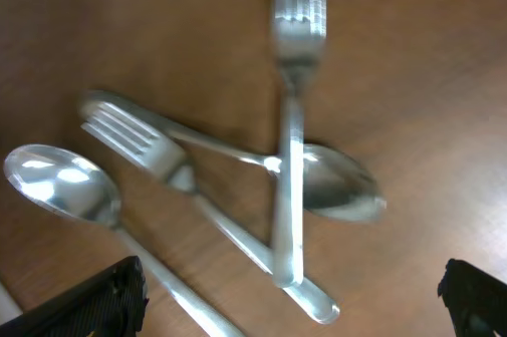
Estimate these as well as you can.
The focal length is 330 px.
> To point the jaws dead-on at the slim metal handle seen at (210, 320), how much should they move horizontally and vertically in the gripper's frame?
left: 5.6 cm, down: 12.1 cm
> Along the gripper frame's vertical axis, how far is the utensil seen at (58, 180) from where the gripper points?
down: 2.1 cm
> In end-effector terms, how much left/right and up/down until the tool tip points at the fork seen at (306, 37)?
right: 0.7 cm, up: 5.4 cm
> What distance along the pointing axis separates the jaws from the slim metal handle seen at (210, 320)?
8.0 cm
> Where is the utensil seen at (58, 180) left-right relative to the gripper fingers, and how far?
left: 13.9 cm
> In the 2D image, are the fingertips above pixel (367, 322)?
yes
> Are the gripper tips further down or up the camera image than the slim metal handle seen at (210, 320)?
up
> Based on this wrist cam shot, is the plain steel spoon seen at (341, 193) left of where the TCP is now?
no
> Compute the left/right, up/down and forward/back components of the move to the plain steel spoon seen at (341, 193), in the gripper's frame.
right: 2.6 cm, down: 2.3 cm, forward: 8.4 cm
